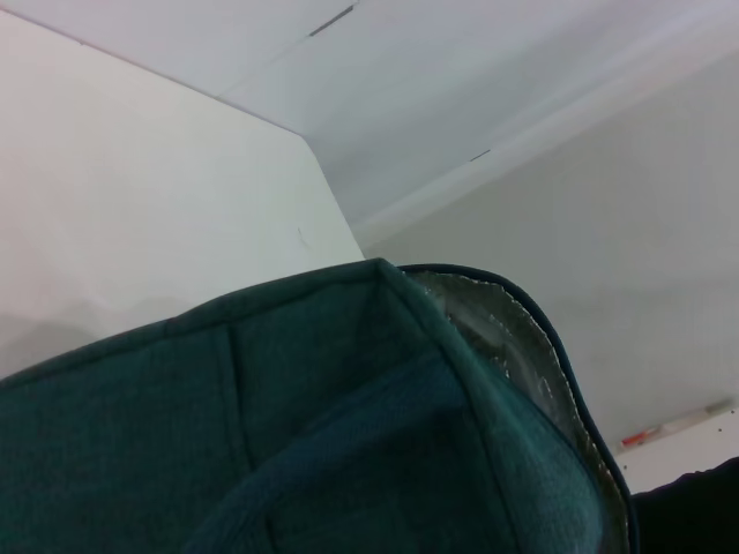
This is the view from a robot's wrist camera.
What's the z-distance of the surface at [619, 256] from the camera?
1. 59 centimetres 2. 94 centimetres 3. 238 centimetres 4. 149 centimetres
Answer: 4. 149 centimetres
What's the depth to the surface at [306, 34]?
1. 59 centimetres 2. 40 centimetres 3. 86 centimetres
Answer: 1. 59 centimetres
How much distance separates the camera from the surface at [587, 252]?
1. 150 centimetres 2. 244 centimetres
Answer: 1. 150 centimetres
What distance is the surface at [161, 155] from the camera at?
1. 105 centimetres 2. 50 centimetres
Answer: 2. 50 centimetres
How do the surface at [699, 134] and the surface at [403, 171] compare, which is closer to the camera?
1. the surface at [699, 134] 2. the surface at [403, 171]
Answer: 2. the surface at [403, 171]
